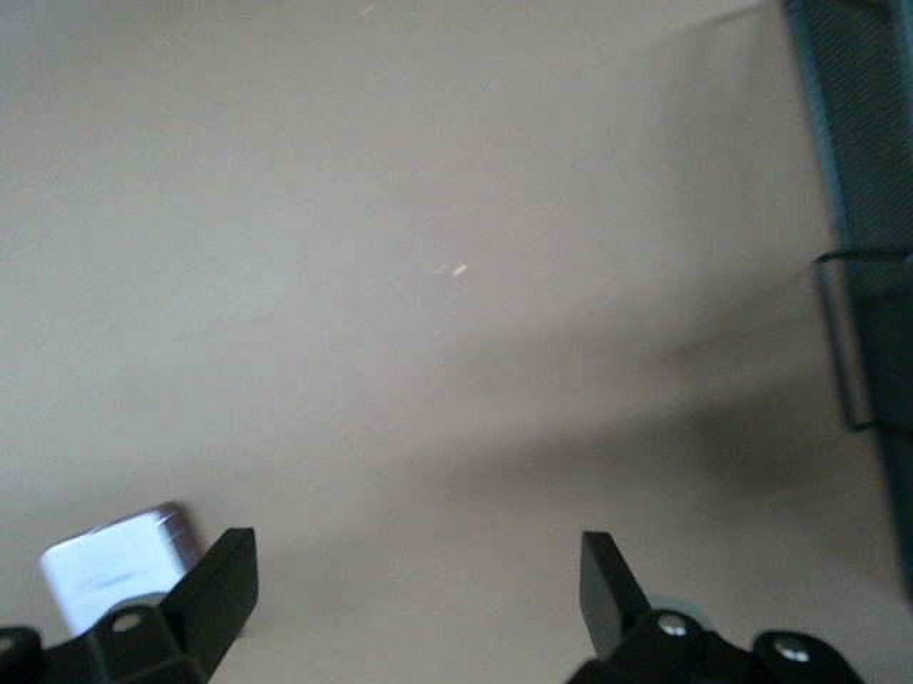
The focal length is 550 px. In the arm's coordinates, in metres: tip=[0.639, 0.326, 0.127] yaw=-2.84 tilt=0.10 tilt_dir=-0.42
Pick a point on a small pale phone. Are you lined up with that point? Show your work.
Small pale phone: at (131, 559)
Spot straight below the gripper: (456, 443)
Gap right in the picture ~ -0.176 m
Gap up in the picture ~ -0.062 m
Picture right, in the arm's axes = (cos(yaw), sin(yaw)) = (cos(-2.84), sin(-2.84)) = (-0.955, -0.297)
Picture up, in the arm's axes = (-sin(yaw), cos(yaw)) = (0.297, -0.955)
Move = gap right * picture right + gap up * picture up = -0.176 * (-0.955, -0.297) + (-0.062) * (0.297, -0.955) = (0.150, 0.111) m
Target = tip + move = (0.639, 0.326) + (0.150, 0.111) = (0.789, 0.437) m
Distance to move = sqrt(0.150**2 + 0.111**2) = 0.187 m
Lined up (within 0.02 m)? 0.187 >= 0.02, so no
